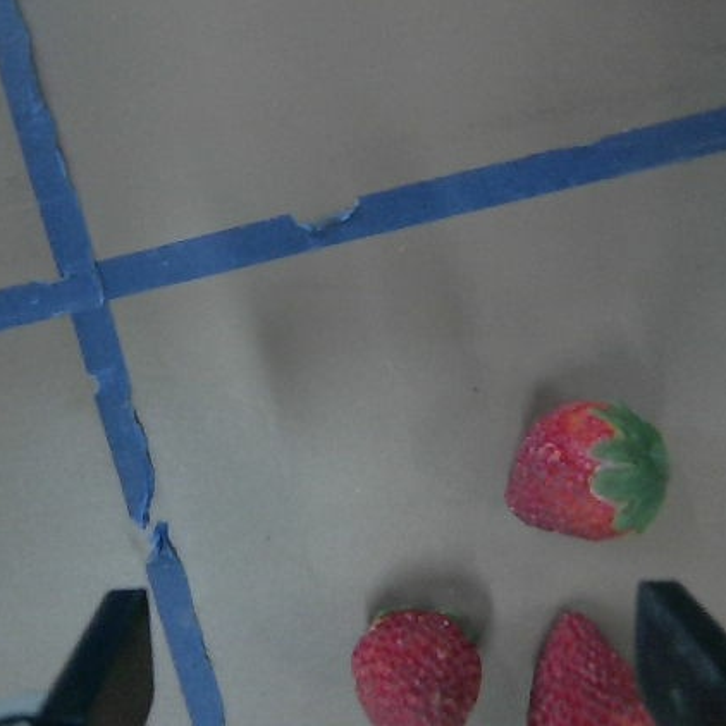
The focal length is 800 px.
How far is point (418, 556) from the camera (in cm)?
20.7
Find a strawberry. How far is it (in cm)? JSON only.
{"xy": [590, 468], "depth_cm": 17.0}
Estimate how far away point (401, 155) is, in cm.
18.8
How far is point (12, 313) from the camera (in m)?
0.20
